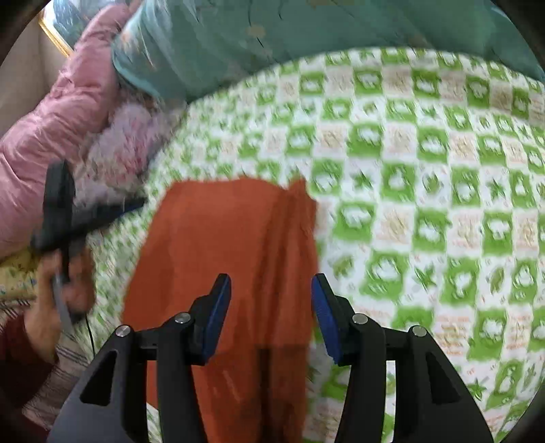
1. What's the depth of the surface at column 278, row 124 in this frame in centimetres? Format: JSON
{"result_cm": 26.7}
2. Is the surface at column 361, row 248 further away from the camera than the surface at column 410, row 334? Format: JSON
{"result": true}
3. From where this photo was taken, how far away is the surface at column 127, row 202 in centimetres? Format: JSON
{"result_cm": 22.3}
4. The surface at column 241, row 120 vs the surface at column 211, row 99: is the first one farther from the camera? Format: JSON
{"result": false}
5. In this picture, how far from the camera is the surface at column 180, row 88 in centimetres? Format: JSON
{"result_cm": 39.1}
